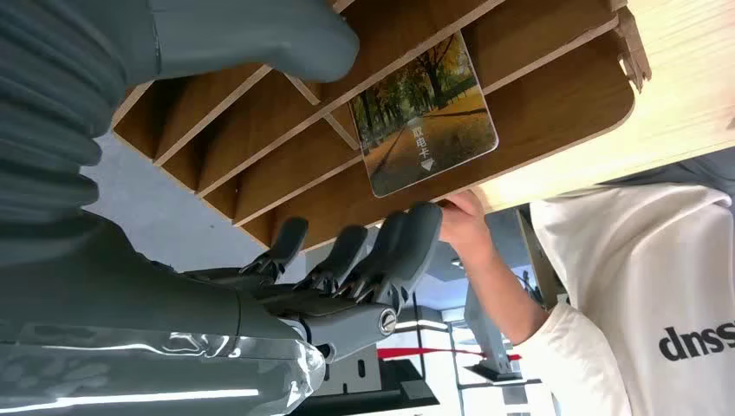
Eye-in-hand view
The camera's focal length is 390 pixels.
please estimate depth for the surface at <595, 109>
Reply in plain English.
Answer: From where the picture was taken, the surface at <595, 109> is about 0.17 metres away.
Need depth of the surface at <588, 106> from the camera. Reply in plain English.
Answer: The range from the camera to the surface at <588, 106> is 0.17 metres.
